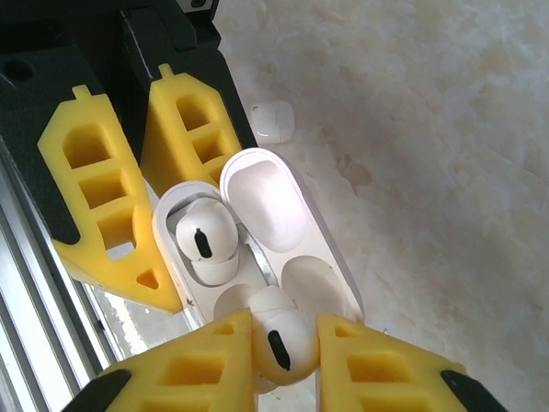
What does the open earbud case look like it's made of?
It looks like it's made of smooth, hard plastic.

Along the approach axis, how far is the case near (268, 210) ahead of the jaws? Reply in plain English.
The case near (268, 210) is 1.6 cm ahead.

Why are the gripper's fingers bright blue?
They aren't blue; the gripper's fingers are yellow.

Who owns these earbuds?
Can't tell from the photo.

